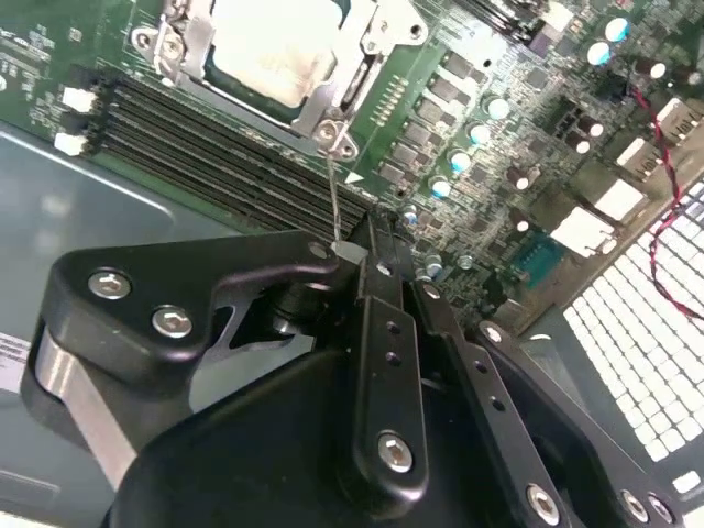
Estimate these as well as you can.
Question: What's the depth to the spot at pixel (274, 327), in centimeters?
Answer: Roughly 10.7 centimeters.

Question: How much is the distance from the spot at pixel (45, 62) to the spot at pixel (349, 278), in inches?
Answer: About 6.6 inches.

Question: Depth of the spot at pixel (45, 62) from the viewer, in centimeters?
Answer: Looks like 18.0 centimeters.

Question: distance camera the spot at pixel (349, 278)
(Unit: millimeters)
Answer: Estimated at 116 millimeters.

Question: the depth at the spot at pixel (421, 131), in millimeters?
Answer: 184 millimeters.

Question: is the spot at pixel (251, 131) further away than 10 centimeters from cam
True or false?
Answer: true

